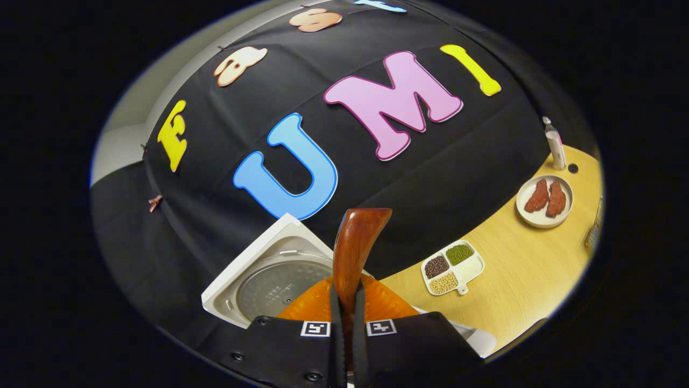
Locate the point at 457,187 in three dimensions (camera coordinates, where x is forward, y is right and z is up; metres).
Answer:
(0.474, 0.358, 0.040)

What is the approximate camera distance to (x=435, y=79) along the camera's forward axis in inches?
14.34

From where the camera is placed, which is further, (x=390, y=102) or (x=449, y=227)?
(x=449, y=227)

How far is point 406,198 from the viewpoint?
1.649 feet

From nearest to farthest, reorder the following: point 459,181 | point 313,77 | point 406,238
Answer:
point 313,77
point 459,181
point 406,238

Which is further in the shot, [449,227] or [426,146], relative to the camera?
[449,227]

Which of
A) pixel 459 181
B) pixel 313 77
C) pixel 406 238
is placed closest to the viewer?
pixel 313 77

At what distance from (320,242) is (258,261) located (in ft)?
0.284

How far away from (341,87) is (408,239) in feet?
1.936

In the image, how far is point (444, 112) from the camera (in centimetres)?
40.2

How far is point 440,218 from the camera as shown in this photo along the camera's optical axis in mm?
515

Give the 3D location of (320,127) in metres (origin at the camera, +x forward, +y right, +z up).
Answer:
(0.451, -0.073, 0.226)

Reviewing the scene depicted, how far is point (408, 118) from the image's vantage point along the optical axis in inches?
16.64

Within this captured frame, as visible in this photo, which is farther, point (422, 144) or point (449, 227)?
point (449, 227)

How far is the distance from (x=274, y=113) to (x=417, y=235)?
0.645 meters

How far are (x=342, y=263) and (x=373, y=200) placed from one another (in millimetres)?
421

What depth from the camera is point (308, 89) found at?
1.351 feet

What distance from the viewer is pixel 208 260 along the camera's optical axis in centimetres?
49.1

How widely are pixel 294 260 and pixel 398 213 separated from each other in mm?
393

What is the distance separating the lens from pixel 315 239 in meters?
0.211

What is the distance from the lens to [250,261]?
0.564ft

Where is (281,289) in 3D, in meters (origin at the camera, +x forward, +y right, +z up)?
(0.202, -0.093, -0.148)

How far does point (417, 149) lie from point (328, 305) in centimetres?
48.6
